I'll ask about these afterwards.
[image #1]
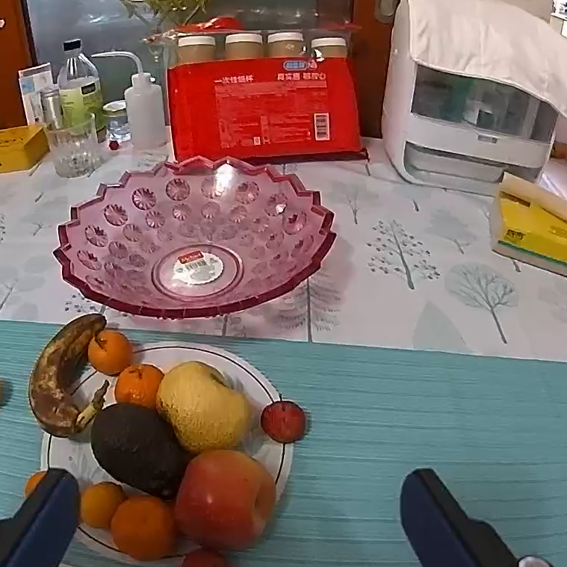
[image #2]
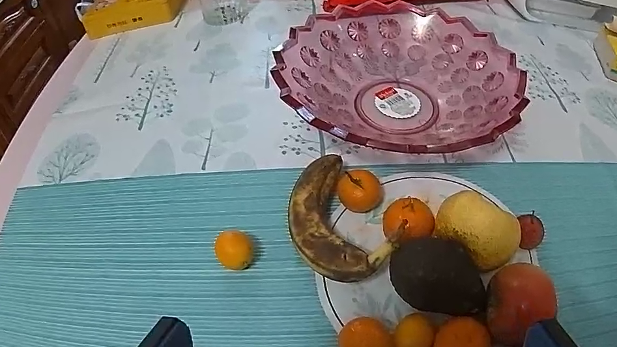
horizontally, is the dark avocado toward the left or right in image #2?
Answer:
right
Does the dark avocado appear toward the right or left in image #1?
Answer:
left
